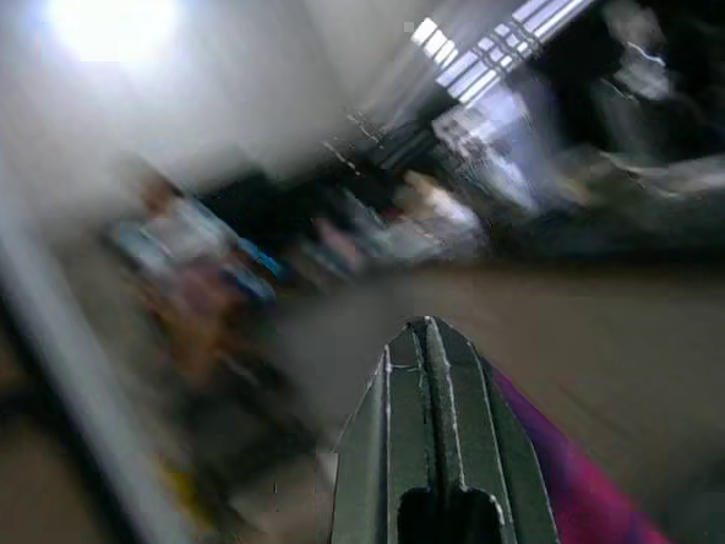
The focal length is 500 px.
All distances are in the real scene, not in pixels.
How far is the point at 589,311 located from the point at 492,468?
98.1cm

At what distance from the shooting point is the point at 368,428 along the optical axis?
0.078 meters

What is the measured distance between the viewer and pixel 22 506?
30.05 inches

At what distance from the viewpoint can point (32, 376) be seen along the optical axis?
846mm

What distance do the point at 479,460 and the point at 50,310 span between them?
3.594ft

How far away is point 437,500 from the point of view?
67 millimetres

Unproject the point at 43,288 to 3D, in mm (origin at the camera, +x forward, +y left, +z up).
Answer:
(975, 629, -33)

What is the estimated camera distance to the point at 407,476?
2.70 inches

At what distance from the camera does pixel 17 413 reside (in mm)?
807

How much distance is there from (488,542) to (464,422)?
16 mm

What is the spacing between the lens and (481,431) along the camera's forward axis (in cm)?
7.4

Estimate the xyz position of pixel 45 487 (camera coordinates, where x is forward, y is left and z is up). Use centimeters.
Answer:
(80.6, 51.8, -35.2)

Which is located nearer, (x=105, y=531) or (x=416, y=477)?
(x=416, y=477)

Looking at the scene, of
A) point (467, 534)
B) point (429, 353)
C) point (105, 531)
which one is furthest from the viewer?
point (105, 531)

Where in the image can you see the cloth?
[582,504]

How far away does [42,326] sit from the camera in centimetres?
91.0

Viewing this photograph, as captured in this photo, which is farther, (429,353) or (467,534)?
(429,353)

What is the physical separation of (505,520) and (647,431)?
1027mm
